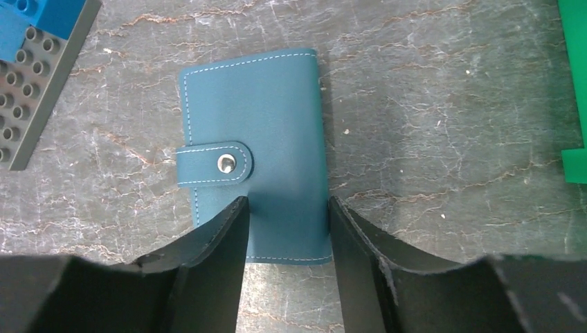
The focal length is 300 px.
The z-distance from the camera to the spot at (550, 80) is 13.5 centimeters.
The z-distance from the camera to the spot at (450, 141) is 14.5 centimeters.
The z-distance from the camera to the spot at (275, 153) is 14.5 centimeters.
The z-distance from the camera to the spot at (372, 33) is 15.3 centimeters.
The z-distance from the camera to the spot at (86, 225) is 19.3 centimeters.
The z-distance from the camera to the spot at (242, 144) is 14.6 centimeters.
